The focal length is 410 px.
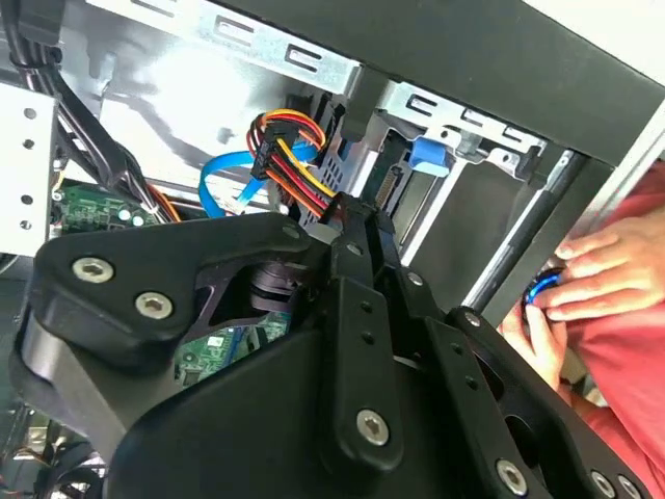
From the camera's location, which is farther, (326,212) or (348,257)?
(326,212)

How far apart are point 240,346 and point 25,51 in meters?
0.289

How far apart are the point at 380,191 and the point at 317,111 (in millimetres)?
98

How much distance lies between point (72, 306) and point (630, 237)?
50.2 cm

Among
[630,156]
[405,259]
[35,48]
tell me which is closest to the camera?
[35,48]

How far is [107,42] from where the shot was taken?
0.255m

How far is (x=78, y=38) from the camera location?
0.203 metres

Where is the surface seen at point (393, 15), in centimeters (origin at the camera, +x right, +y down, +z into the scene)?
(2.0, -7.3, 12.9)

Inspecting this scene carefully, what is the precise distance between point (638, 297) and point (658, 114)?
0.604 feet

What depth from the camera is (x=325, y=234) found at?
127mm

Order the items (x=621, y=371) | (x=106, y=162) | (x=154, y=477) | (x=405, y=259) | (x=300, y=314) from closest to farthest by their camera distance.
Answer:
(x=154, y=477)
(x=300, y=314)
(x=106, y=162)
(x=405, y=259)
(x=621, y=371)

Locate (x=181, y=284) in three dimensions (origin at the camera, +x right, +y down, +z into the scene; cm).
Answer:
(-2.8, 0.7, 7.6)

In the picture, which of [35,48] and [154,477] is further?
[35,48]

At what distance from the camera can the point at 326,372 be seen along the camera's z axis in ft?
0.241

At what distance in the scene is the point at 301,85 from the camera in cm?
30.0

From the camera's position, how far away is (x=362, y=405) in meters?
0.065

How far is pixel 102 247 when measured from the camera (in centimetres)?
7.4

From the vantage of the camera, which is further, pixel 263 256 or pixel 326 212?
pixel 326 212

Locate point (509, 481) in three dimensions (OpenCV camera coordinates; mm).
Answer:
(28, 36, 63)

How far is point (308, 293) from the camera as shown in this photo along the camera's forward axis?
11.4 centimetres

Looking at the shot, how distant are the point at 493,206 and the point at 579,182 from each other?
52 mm

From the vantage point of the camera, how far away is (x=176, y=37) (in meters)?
0.263

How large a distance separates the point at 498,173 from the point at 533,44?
0.318 feet
